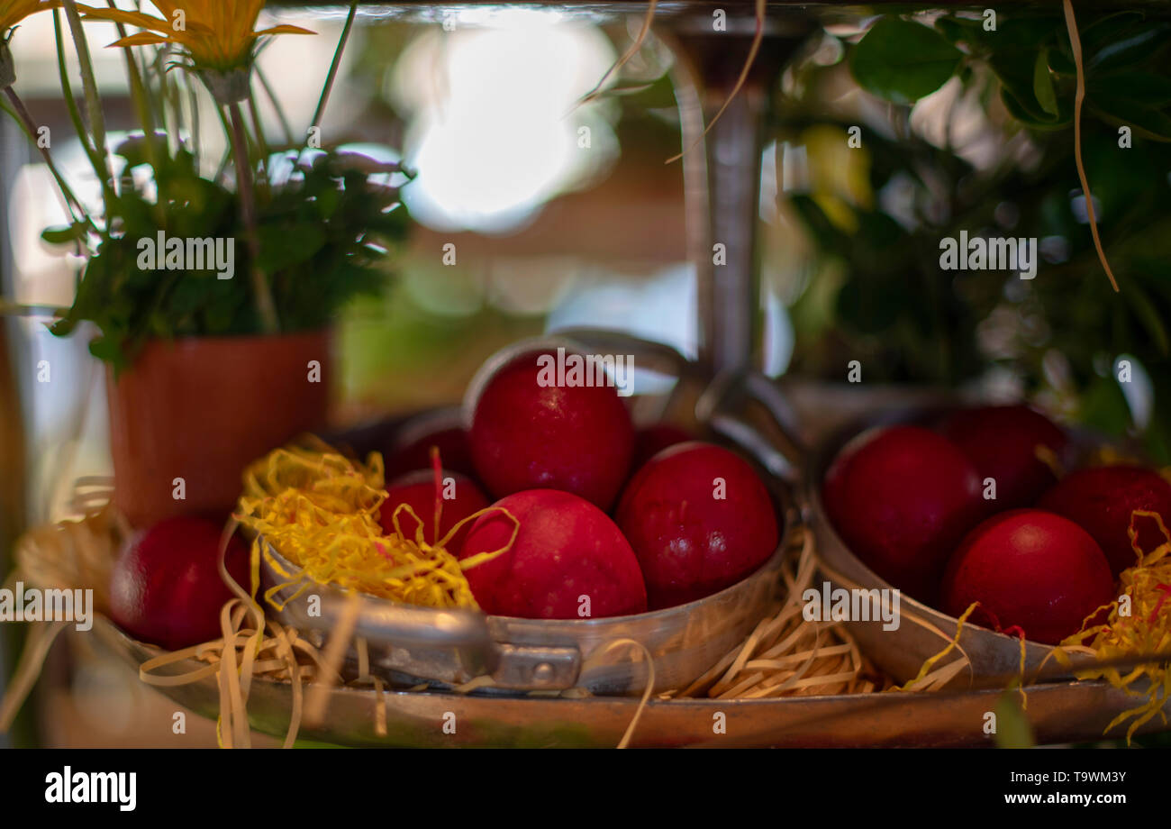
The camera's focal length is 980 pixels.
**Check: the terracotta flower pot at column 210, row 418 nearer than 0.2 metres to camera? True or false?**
false

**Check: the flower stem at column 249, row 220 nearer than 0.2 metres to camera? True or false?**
false

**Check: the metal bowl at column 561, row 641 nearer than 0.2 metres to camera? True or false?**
false

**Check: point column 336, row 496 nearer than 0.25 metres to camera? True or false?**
false

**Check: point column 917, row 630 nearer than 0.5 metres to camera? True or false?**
true

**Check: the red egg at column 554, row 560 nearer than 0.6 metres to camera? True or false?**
true

